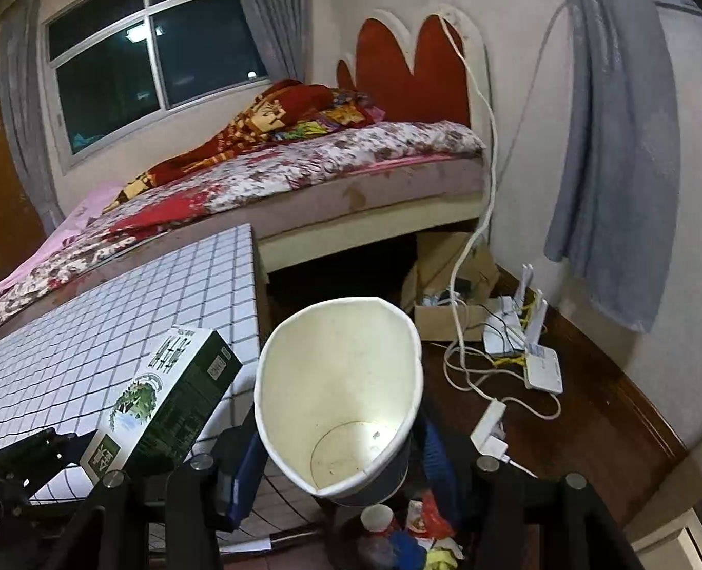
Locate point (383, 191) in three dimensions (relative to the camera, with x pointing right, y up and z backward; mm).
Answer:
(86, 247, -803)

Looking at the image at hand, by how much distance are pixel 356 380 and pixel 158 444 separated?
12.0 centimetres

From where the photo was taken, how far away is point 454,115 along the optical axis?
0.884m

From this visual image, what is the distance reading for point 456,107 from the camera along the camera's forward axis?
0.863 meters

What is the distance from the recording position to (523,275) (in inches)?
33.13

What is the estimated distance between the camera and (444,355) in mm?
819

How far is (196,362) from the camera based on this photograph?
0.549ft

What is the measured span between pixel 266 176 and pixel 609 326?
93.5 centimetres

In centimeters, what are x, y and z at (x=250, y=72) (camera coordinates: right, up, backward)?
(-66.3, 148.1, -172.5)

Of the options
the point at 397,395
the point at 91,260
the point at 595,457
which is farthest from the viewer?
the point at 91,260

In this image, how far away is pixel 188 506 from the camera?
0.177ft

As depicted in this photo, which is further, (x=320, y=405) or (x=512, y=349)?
(x=512, y=349)

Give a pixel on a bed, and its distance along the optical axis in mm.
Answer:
[288, 171], 724 mm

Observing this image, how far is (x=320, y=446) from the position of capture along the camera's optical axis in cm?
12.7

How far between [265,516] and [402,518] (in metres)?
0.266

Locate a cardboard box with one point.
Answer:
[447, 320]

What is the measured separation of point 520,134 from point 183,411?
953 millimetres

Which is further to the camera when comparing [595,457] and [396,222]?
[396,222]

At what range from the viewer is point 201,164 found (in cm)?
130.7
